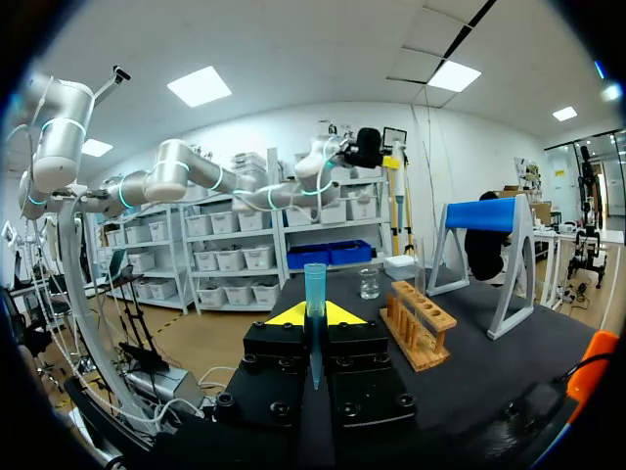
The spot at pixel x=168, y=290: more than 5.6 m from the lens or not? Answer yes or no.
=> no
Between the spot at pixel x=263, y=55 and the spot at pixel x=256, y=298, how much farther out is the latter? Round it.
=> about 0.7 m
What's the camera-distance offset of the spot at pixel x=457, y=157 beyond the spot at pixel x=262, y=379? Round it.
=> about 2.5 m
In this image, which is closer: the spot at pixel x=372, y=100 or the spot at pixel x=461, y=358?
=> the spot at pixel x=461, y=358
